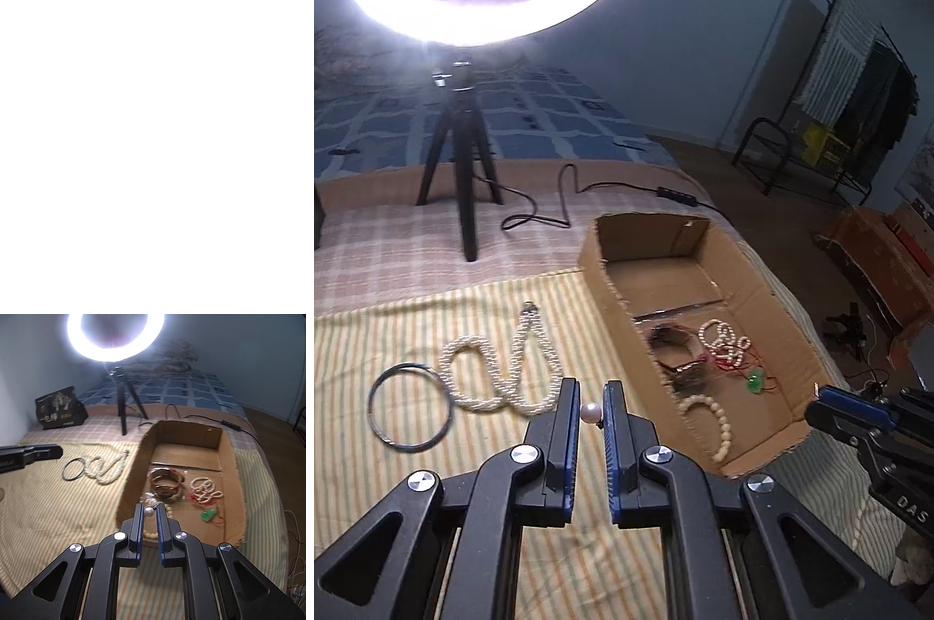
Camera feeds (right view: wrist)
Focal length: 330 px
**Question:** Need depth of the cardboard box at (598,283) from the camera. Reply in plain English.
**Answer:** The cardboard box at (598,283) is at a depth of 28.6 centimeters.

**Question:** Which has the lower depth value, the black tripod at (463,181) or the white pearl earring at (590,413)? Reply in plain English.
**Answer:** Between the white pearl earring at (590,413) and the black tripod at (463,181), the nearer to the camera turns out to be the white pearl earring.

**Question:** Given pixel (617,532) and pixel (781,116), return the one farther from the camera. Reply in plain English.
**Answer:** Out of pixel (617,532) and pixel (781,116), the one further from the camera is pixel (781,116).

**Question:** So which is further, pixel (669,163) or pixel (537,194)? Reply in plain English.
**Answer:** Of the two, pixel (669,163) and pixel (537,194), the farther is pixel (669,163).

**Question:** What's nearer the camera in this picture, pixel (483,459) or pixel (367,207)? Reply in plain English.
**Answer:** Depth-wise, of pixel (483,459) and pixel (367,207), the nearer is pixel (483,459).

**Question:** The cardboard box at (598,283) from the black tripod at (463,181), distance? Reply in plain English.
**Answer:** Between the cardboard box at (598,283) and the black tripod at (463,181), the distance is 17.0 centimeters.

**Question:** What's the distance to pixel (702,376) from the camera position? Reply in plain English.
**Answer:** From the lens, pixel (702,376) is about 30.3 centimeters away.

